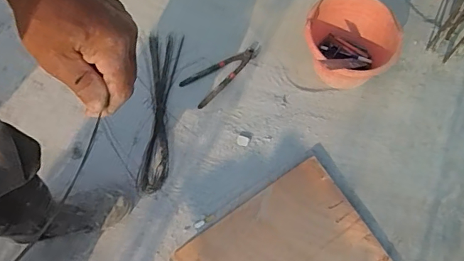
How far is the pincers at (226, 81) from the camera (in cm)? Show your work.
Edges: (198, 104), (256, 55)
True span ≈ 20.6 cm
Span in the image = √((256 − 198)² + (104 − 55)²) = 76 px
Focal length ≈ 440 px
Distance = focal length × true span / span in the image = 440 × 20.6 / 76 = 119.3 cm
